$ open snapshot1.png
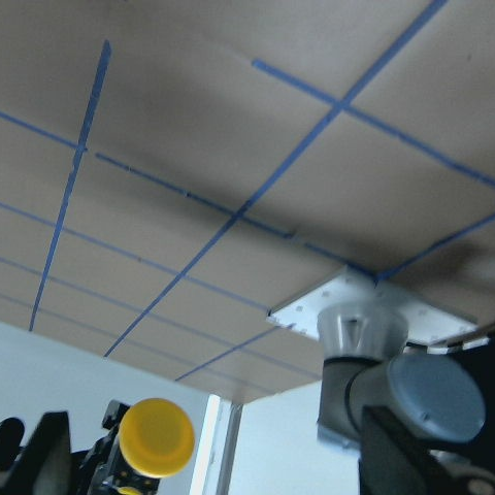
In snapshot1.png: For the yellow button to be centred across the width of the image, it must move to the right.
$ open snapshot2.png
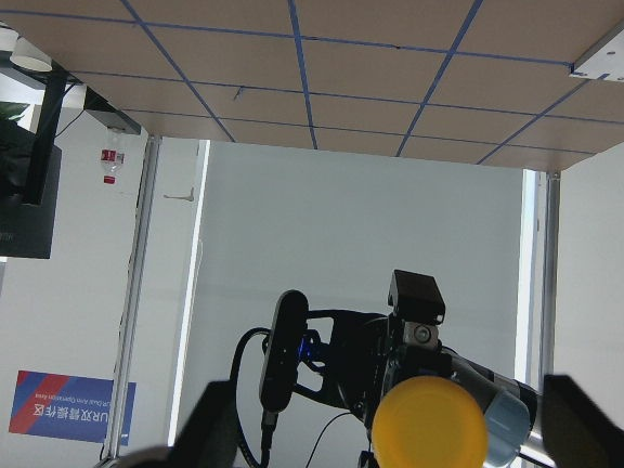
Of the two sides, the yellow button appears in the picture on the right.
